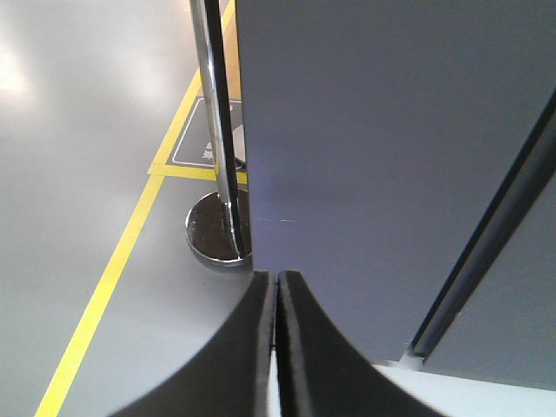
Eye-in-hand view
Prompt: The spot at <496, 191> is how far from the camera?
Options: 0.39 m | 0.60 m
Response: 0.60 m

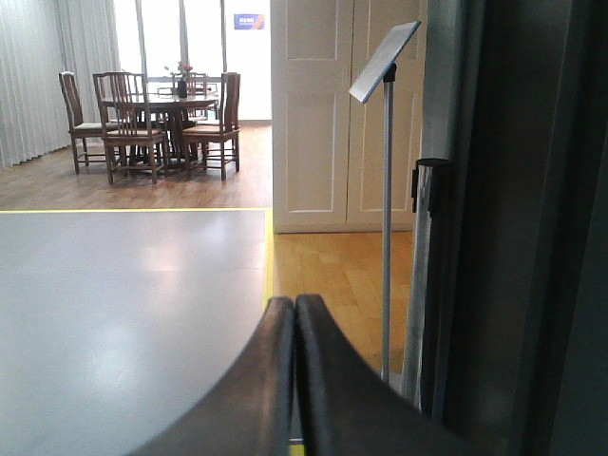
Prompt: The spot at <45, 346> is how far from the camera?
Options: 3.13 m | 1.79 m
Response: 1.79 m

